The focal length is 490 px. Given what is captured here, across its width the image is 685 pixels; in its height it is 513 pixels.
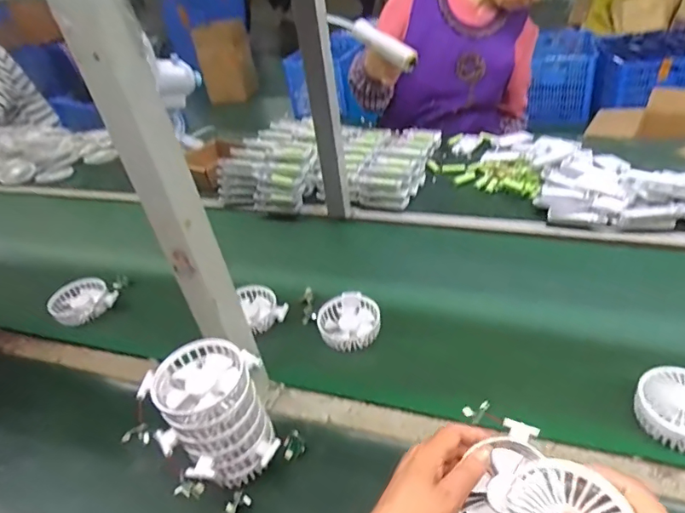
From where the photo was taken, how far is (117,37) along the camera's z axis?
1.256 feet

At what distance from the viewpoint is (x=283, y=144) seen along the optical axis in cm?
107.7

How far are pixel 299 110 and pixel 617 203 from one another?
789 mm

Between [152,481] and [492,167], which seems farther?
[492,167]

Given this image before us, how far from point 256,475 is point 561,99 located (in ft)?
8.65

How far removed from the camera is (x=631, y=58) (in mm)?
2307

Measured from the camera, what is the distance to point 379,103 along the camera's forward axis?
1.28m

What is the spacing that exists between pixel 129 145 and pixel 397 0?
97.9cm

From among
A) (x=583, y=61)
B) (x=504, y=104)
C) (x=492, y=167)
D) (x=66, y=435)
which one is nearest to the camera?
(x=66, y=435)

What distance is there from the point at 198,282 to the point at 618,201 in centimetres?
70.8

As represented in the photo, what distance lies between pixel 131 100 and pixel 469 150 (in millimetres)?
830

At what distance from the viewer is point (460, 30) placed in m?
1.19

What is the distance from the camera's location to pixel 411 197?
0.96 meters

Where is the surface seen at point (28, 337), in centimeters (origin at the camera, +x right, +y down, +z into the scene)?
(-48.8, 12.6, 78.4)

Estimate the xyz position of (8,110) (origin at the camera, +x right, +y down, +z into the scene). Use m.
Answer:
(-1.098, -0.483, 1.655)

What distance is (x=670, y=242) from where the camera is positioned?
737mm

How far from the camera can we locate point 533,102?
103.20 inches

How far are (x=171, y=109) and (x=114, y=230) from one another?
14.63 inches

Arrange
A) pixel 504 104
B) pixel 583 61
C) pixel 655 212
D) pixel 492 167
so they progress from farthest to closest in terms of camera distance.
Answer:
1. pixel 583 61
2. pixel 504 104
3. pixel 492 167
4. pixel 655 212

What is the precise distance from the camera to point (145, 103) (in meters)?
0.42

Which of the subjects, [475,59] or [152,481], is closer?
[152,481]

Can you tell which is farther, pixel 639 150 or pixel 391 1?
pixel 391 1

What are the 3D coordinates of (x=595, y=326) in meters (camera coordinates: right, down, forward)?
(0.427, 0.117, 0.800)
